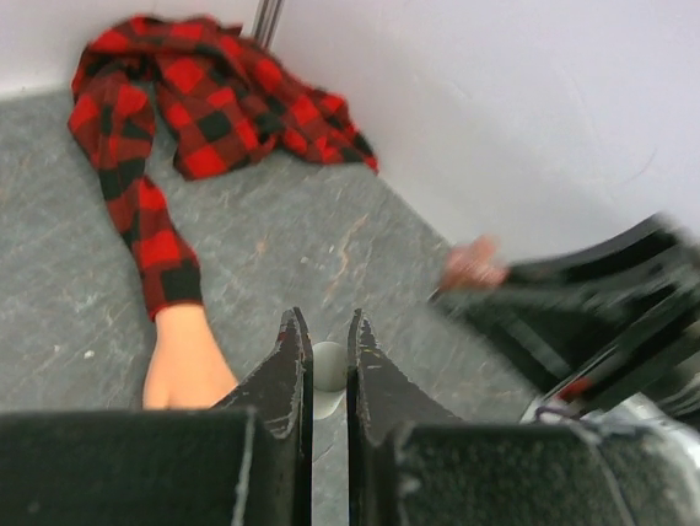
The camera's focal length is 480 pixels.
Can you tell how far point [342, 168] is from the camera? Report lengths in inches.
29.4

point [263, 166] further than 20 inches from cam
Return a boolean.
true

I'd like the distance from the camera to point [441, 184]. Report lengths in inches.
30.4

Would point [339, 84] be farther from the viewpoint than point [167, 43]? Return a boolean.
true

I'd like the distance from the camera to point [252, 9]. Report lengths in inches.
31.8

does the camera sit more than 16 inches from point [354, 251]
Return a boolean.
true

